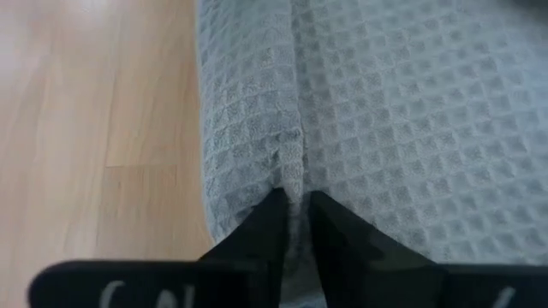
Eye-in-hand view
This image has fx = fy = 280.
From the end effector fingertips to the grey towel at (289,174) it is 0.015 m.
